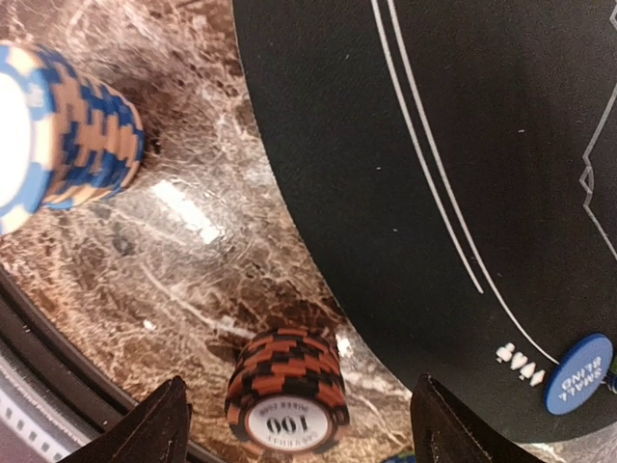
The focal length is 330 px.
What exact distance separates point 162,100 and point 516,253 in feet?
0.445

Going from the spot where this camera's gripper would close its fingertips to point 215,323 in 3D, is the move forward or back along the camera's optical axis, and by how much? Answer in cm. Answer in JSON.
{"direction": "forward", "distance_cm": 2.1}

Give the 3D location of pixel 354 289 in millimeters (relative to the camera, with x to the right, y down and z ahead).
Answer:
(18, 19, 108)

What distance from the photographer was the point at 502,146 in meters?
0.096

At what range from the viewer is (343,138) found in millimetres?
97

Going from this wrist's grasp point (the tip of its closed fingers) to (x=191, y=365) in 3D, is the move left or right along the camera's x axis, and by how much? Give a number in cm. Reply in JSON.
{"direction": "left", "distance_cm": 4.3}

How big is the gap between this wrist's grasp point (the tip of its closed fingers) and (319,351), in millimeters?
18

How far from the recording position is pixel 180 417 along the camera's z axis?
0.281ft

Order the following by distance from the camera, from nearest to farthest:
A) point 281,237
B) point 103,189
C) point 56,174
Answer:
point 56,174 → point 103,189 → point 281,237

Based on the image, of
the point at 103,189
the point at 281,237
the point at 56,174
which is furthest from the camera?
the point at 281,237

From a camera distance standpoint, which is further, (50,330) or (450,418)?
(50,330)

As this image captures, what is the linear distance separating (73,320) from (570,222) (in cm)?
21.1

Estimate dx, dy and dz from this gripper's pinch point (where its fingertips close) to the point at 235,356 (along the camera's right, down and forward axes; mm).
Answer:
(-25, -5, 24)

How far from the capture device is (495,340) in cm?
11.3

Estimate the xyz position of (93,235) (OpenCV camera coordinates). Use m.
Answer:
(-0.078, 0.001, 0.108)

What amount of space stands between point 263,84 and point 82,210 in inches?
3.17

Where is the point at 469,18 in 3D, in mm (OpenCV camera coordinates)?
(58, -73, 86)

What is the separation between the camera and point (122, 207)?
10.5cm

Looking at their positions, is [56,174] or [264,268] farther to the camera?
[264,268]

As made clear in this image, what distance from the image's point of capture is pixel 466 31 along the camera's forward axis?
0.087 meters

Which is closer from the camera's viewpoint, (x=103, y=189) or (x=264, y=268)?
(x=103, y=189)

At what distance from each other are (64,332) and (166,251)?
2.83 inches

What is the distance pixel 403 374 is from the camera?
0.116m

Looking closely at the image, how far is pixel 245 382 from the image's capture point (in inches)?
3.62

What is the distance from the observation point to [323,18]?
8.8cm

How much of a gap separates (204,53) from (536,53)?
11.8cm

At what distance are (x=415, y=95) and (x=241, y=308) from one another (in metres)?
0.092
